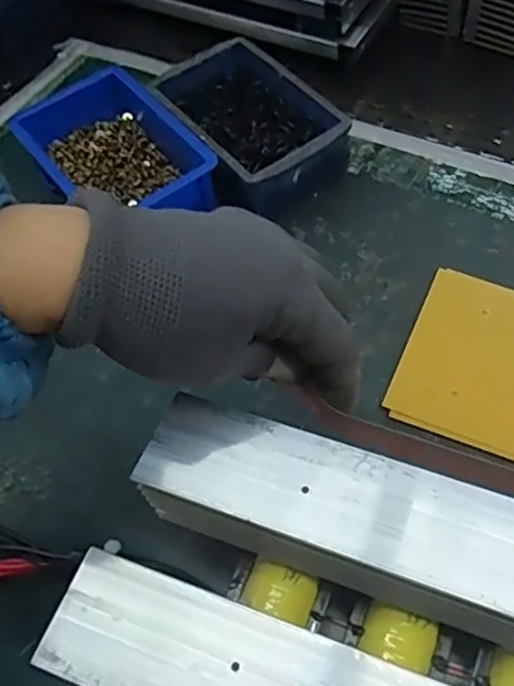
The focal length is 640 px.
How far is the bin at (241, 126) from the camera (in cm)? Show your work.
Edge pixels: (206, 49), (298, 200)
Actual span ≈ 13.6 cm
Span in pixels = √((298 - 206)² + (200 - 49)²) = 177 px
Depth = focal length × actual span / span in pixels = 640 × 13.6 / 177 = 49.2 cm
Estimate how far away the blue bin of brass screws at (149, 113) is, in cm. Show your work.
Edge pixels: (74, 83), (208, 211)
Actual span ≈ 14.0 cm
Span in pixels = √((208 - 74)² + (211 - 83)²) = 185 px
Depth = focal length × actual span / span in pixels = 640 × 14.0 / 185 = 48.4 cm
